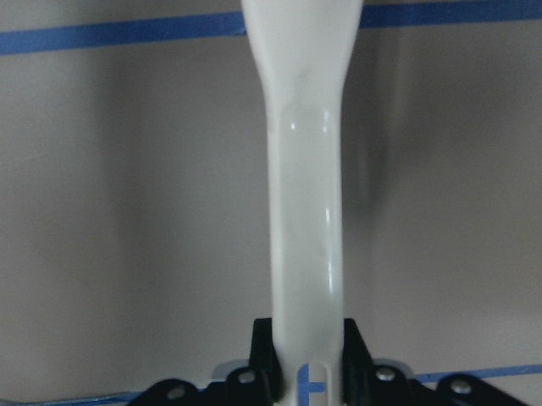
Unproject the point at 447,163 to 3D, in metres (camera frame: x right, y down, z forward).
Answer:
(0.098, -0.023, 0.221)

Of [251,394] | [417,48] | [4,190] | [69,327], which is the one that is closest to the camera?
[251,394]

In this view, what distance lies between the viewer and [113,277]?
241 millimetres

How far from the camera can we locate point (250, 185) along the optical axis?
0.723 ft

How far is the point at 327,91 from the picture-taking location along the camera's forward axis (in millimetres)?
122

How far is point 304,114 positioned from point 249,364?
80 mm

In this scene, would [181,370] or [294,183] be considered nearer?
[294,183]

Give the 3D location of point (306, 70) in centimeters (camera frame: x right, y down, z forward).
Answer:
(1.0, -4.1, 12.0)

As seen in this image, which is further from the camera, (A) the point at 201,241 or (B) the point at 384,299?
(B) the point at 384,299

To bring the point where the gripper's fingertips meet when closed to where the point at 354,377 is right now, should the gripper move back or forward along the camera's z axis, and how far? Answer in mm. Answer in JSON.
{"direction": "back", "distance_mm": 36}

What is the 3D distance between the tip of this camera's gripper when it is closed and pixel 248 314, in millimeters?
103

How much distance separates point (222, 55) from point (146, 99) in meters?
0.044

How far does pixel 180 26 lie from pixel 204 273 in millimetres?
139

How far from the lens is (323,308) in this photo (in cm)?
13.0

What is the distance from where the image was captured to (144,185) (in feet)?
0.713

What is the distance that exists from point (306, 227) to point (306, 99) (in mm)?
40

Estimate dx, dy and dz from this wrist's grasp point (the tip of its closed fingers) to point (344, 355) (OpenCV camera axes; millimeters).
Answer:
(12, -5, -23)

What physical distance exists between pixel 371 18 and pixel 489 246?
0.513 feet

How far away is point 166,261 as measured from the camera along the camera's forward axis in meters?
0.238

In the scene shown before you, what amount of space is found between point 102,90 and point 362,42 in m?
0.131

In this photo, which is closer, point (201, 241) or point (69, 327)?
point (201, 241)

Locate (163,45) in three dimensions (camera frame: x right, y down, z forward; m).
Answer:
(-0.052, -0.077, 0.188)

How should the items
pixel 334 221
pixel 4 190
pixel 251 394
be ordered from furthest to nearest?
pixel 4 190
pixel 334 221
pixel 251 394

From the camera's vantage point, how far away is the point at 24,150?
0.206 metres

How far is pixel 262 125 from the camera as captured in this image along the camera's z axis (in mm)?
207

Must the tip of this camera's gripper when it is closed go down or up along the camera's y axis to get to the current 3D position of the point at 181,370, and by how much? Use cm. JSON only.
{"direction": "down", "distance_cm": 5.9}

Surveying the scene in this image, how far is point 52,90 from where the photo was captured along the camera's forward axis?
0.195 m
